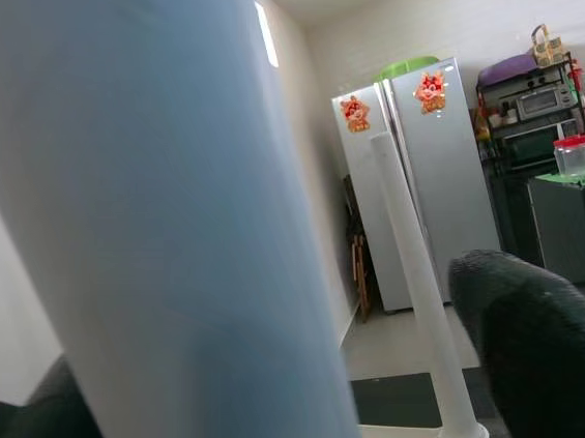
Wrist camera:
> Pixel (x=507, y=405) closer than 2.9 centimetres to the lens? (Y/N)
N
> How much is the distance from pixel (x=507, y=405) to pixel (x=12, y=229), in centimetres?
8.2 centimetres
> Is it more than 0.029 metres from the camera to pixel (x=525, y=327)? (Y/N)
Y
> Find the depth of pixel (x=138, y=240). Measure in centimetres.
5.0 centimetres
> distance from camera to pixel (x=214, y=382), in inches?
2.1 inches
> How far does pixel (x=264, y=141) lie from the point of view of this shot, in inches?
2.2 inches
